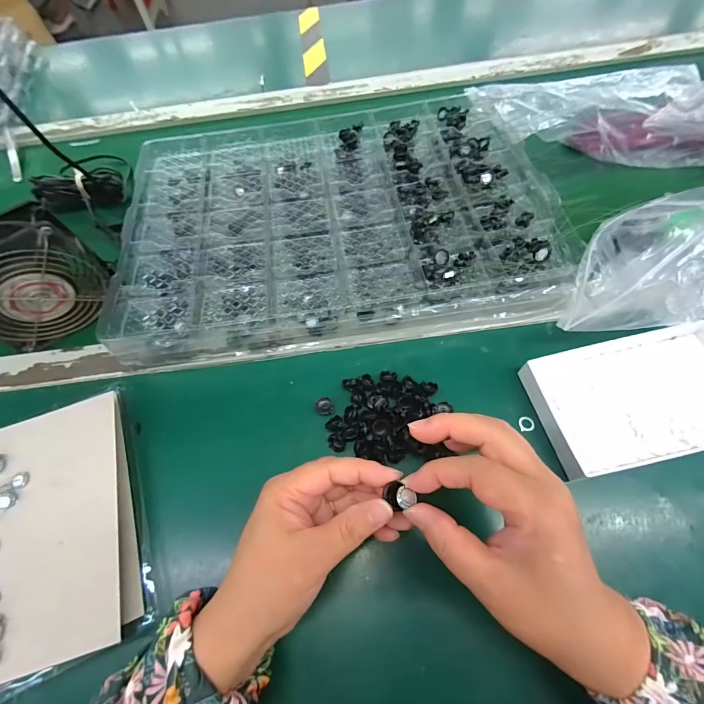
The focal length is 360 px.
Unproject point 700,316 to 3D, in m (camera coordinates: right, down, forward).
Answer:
(0.271, -0.028, 0.280)

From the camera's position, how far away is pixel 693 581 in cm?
24.9

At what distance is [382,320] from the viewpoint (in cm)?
35.8

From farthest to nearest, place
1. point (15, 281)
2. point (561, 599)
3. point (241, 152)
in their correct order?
point (241, 152)
point (15, 281)
point (561, 599)

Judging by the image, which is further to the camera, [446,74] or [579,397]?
[446,74]

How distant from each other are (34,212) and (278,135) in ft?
0.949

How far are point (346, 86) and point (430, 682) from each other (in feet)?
2.440

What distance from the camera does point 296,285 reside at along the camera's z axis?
355mm

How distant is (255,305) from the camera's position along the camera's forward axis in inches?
13.54

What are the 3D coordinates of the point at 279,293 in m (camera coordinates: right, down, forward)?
(-0.070, -0.057, 0.349)

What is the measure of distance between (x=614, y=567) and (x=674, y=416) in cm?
13.7

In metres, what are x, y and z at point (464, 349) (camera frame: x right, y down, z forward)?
(0.108, -0.002, 0.346)

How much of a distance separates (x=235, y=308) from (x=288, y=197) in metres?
0.171

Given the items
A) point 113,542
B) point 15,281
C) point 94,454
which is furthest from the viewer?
point 15,281

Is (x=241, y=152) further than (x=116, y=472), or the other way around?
(x=241, y=152)

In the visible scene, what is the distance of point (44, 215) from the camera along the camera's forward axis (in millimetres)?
336

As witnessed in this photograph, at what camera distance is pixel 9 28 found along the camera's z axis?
696mm

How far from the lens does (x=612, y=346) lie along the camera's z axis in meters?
0.333

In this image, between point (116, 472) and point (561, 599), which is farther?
point (116, 472)

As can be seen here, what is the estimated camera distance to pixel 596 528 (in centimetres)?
27.1

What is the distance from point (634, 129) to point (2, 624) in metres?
0.787

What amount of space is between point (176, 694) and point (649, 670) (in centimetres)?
22.9

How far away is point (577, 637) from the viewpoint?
6.44 inches
